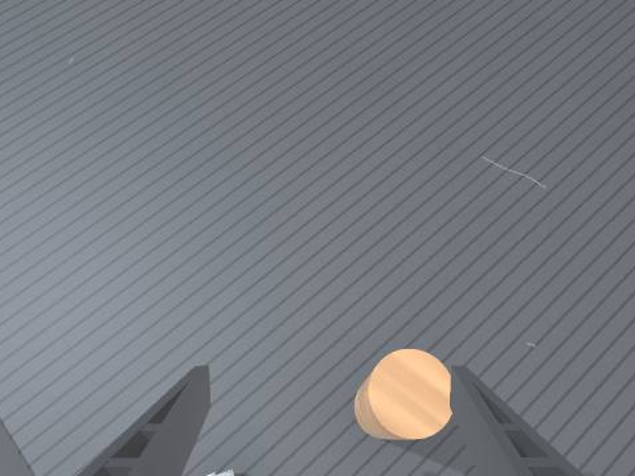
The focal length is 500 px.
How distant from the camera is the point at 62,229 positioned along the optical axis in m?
0.26

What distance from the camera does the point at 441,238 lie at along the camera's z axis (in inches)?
10.22

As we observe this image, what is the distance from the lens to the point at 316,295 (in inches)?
9.80

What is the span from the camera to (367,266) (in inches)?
10.01

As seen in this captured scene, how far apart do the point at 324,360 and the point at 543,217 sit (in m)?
0.14

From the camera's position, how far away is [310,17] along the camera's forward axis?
315 mm

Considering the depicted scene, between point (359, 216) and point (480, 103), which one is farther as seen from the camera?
point (480, 103)

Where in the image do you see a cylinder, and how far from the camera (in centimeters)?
(405, 397), 15.8 centimeters

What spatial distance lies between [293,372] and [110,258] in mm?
109

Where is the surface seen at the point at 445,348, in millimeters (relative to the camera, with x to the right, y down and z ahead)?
(61, 53, 239)

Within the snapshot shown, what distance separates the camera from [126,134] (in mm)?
284

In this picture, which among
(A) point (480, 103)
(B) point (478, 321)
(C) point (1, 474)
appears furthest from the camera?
(C) point (1, 474)

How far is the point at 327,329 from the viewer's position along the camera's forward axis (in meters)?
0.24

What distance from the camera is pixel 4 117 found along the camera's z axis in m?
0.29

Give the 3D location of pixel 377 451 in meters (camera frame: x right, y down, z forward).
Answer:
(0.027, 0.094, 0.222)

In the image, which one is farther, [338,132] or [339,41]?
[339,41]

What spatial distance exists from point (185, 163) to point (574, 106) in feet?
0.74

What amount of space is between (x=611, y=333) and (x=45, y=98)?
1.078 feet
